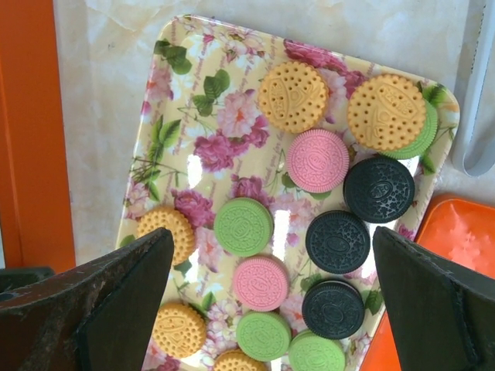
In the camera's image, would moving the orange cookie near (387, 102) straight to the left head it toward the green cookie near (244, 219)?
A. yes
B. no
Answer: A
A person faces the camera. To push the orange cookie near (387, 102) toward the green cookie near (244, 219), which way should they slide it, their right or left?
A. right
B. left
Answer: A
